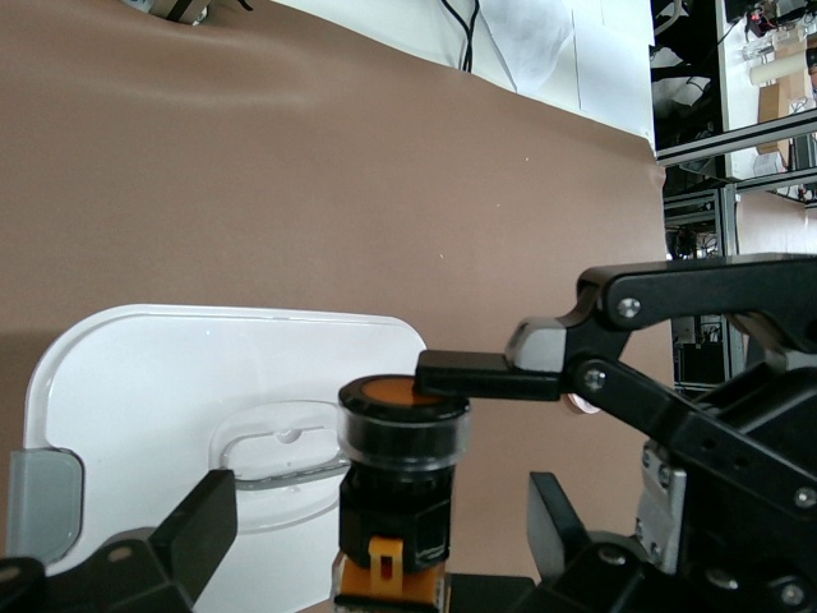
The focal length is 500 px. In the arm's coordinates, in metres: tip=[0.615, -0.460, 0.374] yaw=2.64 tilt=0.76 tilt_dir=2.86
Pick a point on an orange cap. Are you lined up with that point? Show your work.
Orange cap: at (395, 392)
Where the gripper would land if it went straight down: (381, 499)
Error right in the image ≈ -0.010 m, after correcting for the viewing angle (in raw pixels, the point is right of the landing spot)
Error up in the image ≈ 0.038 m
Image right, in the arm's axes = (cos(yaw), sin(yaw)) = (cos(2.64), sin(2.64)) = (-0.877, 0.481)
Image up, in the arm's axes = (-sin(yaw), cos(yaw)) = (-0.481, -0.877)
Move = error right × image right + error up × image up = -0.010 × (-0.877, 0.481) + 0.038 × (-0.481, -0.877) = (-0.010, -0.038) m
New position = tip + move = (0.615, -0.460) + (-0.010, -0.038) = (0.605, -0.498) m
Distance to move = √((-0.010)² + (-0.038)²) = 0.039 m
Lined up (within 0.02 m)? 0.039 ≥ 0.02, so no
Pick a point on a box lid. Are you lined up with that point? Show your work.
Box lid: at (192, 370)
Where the gripper would land if it went straight down: (381, 499)
Error right in the image ≈ 0.012 m, after correcting for the viewing angle (in raw pixels, the point is left of the landing spot)
Error up in the image ≈ 0.036 m
Image right, in the arm's axes = (cos(yaw), sin(yaw)) = (cos(2.64), sin(2.64)) = (-0.877, 0.481)
Image up, in the arm's axes = (-sin(yaw), cos(yaw)) = (-0.481, -0.877)
Move = error right × image right + error up × image up = 0.012 × (-0.877, 0.481) + 0.036 × (-0.481, -0.877) = (-0.028, -0.026) m
New position = tip + move = (0.615, -0.460) + (-0.028, -0.026) = (0.587, -0.486) m
Distance to move = √((-0.028)² + (-0.026)²) = 0.038 m
Lined up (within 0.02 m)? 0.038 ≥ 0.02, so no
